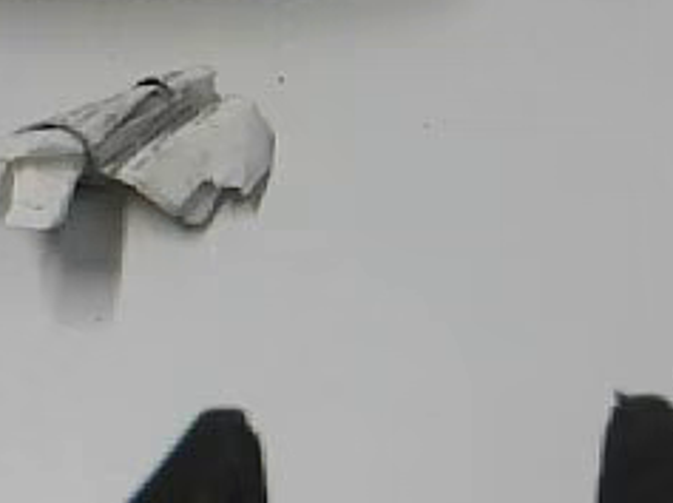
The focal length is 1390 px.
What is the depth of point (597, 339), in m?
0.399
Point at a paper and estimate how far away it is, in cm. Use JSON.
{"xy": [191, 146], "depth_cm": 42.9}
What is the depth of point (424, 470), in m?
0.374
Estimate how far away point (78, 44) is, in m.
0.473
